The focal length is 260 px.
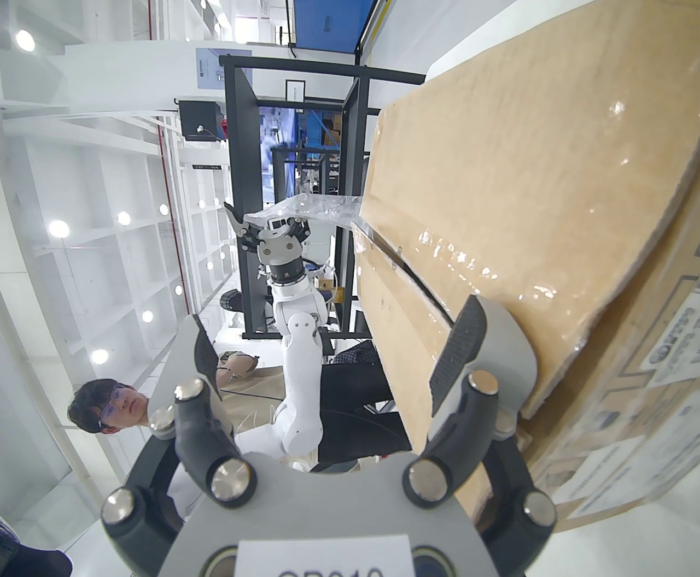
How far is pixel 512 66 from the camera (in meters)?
0.10

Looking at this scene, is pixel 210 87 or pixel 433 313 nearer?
pixel 433 313

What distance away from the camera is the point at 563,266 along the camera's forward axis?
7.8 cm

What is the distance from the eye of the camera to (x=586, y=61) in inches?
2.66

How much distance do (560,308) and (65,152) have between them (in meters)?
4.94

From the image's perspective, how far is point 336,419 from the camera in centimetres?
94.4

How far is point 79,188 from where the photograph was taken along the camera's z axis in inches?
131.12

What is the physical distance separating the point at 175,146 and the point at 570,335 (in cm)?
571.8

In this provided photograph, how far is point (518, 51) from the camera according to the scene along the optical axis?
94 mm

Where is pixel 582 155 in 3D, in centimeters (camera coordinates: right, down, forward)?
(7.2, -4.0, 7.1)

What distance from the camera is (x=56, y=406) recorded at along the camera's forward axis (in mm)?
3072

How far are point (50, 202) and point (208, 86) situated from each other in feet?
7.75

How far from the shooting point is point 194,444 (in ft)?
0.21

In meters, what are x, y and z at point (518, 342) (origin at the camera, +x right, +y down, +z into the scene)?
(0.055, 0.017, 0.079)

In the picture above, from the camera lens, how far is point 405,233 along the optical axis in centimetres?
19.8

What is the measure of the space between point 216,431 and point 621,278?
0.366 ft

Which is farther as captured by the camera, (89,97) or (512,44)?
(89,97)

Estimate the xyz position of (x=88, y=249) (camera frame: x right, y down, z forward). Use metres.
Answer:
(-3.443, -0.553, 3.510)

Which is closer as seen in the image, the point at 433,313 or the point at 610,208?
the point at 610,208

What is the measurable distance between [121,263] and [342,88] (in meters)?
4.11

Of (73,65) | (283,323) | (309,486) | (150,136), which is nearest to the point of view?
(309,486)

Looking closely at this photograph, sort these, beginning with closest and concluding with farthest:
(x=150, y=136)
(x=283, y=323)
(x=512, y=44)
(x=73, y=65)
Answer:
(x=512, y=44)
(x=283, y=323)
(x=73, y=65)
(x=150, y=136)

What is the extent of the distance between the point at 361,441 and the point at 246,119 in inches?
43.15
